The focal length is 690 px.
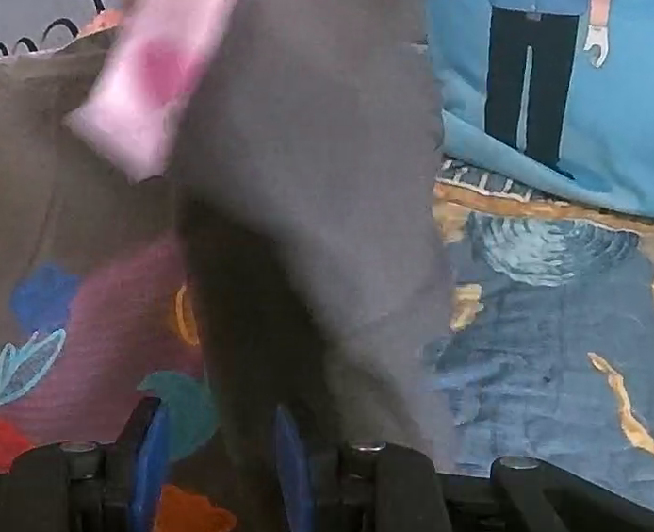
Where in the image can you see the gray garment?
(299,198)

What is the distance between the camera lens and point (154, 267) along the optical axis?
0.860ft

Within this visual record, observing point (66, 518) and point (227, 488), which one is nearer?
point (66, 518)

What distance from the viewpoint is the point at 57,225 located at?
278mm

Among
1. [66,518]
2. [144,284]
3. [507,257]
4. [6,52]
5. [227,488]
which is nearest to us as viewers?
[66,518]

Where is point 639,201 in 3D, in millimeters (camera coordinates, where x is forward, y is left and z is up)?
(374, -181, 36)

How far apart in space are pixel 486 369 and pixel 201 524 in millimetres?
136

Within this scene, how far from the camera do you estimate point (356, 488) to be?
0.088 meters

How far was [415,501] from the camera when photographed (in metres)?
0.080

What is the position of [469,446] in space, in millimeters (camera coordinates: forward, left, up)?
(247, -53, -65)

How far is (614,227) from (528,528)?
1.094 feet

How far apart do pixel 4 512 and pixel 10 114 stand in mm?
285

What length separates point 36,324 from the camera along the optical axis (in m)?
0.259

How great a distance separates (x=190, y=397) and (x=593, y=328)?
0.185 metres

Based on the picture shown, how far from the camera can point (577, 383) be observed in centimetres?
27.6

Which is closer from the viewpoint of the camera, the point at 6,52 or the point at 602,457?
the point at 602,457

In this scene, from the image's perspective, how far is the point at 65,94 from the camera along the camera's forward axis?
0.304m

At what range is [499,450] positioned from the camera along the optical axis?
0.809 feet
